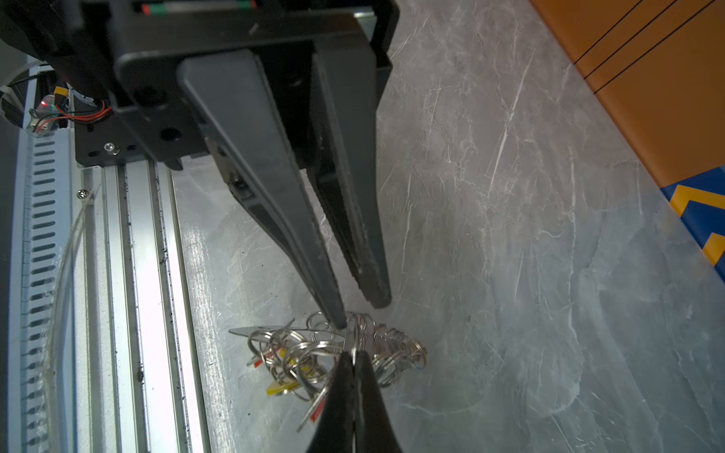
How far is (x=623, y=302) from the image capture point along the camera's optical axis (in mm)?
339

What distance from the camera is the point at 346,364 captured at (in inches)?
3.29

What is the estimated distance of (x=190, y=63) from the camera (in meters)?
0.07

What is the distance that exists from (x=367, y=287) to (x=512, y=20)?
653 mm

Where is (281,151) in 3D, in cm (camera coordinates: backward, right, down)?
(-7.3, -2.1, -1.8)

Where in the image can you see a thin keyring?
(355,337)

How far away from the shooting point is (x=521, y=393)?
27.7 cm

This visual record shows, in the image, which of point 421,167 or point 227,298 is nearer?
point 227,298

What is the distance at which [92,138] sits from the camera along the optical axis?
0.28 metres

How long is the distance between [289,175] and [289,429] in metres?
0.25

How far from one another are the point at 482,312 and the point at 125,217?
408mm

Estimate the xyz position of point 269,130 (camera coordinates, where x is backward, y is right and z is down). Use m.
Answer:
(-0.072, -0.024, -0.023)

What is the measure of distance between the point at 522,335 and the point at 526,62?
1.483ft

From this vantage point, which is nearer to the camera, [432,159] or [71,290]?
[71,290]

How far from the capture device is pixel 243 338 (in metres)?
0.25

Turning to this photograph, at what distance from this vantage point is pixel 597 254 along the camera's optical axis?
357 millimetres

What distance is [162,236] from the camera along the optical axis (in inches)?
10.49

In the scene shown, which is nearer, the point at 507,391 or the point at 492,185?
the point at 507,391

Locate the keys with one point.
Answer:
(280, 388)
